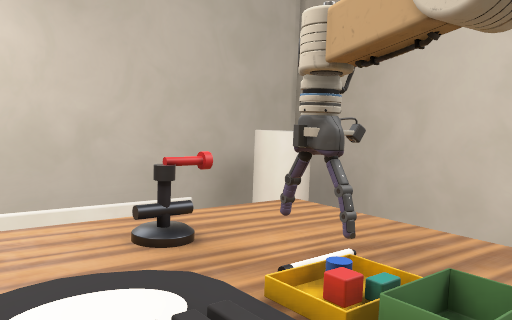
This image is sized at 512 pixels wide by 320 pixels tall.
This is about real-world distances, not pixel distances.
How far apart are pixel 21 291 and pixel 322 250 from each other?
427mm

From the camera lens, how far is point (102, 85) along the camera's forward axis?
2478mm

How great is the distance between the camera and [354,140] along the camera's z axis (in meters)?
0.664

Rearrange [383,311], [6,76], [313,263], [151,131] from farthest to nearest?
[151,131]
[6,76]
[313,263]
[383,311]

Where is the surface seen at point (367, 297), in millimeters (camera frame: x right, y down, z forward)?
(127, 157, 501)

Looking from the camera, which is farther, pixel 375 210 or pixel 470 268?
pixel 375 210

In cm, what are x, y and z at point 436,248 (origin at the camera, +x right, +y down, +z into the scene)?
(30.4, 14.9, 74.1)

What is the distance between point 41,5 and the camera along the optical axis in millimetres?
2245

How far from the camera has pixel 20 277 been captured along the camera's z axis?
541mm

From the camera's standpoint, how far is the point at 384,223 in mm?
916

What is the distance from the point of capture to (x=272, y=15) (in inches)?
126.50

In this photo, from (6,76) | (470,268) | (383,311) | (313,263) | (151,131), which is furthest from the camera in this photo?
(151,131)

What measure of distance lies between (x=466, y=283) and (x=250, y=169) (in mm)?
2762

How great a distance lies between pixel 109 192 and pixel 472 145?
205.7 cm

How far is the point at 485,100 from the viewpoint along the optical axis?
2338 millimetres

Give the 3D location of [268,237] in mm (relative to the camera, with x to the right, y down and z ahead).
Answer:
(22, 136, 771)

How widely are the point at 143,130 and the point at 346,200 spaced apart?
2.243 metres

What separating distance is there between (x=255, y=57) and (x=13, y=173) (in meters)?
1.729

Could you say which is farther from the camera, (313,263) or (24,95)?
(24,95)

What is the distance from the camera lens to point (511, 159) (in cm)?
224.7

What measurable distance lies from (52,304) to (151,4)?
2466 mm

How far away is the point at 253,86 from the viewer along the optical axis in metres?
3.162

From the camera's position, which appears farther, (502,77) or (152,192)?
(152,192)
